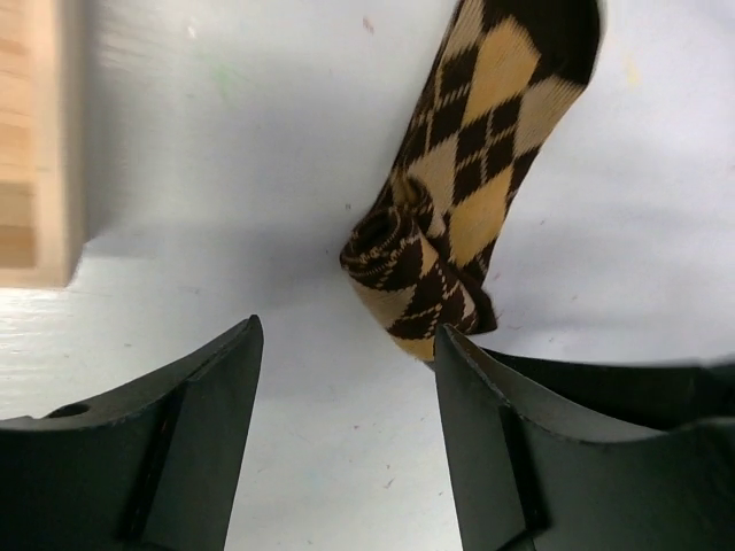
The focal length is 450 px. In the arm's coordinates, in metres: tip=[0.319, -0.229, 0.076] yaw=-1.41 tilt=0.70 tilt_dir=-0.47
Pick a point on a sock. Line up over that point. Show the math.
Sock: at (513, 63)
Going straight down, the gripper lands at: (288, 273)
Offset right in the image ~ 0.110 m
Offset up in the image ~ 0.094 m
Image right, in the arm's axes = (cos(yaw), sin(yaw)) = (cos(-1.41), sin(-1.41)) = (0.160, -0.987)
Image up, in the arm's axes = (-sin(yaw), cos(yaw)) = (0.987, 0.160)
Move = offset right * image right + offset up * image up = 0.110 * (0.160, -0.987) + 0.094 * (0.987, 0.160) = (0.110, -0.094) m
New position = tip + move = (0.319, -0.229) + (0.110, -0.094) = (0.429, -0.323) m
Distance to move = sqrt(0.110**2 + (-0.094)**2) = 0.145 m
Already lined up (within 0.02 m)? 0.145 >= 0.02, so no
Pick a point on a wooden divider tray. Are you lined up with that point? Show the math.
Wooden divider tray: at (41, 215)
Going straight down, the gripper lands at: (288, 273)
Offset right in the image ~ -0.080 m
Offset up in the image ~ 0.041 m
Image right, in the arm's axes = (cos(yaw), sin(yaw)) = (cos(-1.41), sin(-1.41)) = (0.160, -0.987)
Image up, in the arm's axes = (-sin(yaw), cos(yaw)) = (0.987, 0.160)
Move = offset right * image right + offset up * image up = -0.080 * (0.160, -0.987) + 0.041 * (0.987, 0.160) = (0.028, 0.086) m
New position = tip + move = (0.319, -0.229) + (0.028, 0.086) = (0.347, -0.143) m
Distance to move = sqrt(0.028**2 + 0.086**2) = 0.090 m
Lined up (within 0.02 m)? 0.090 >= 0.02, so no
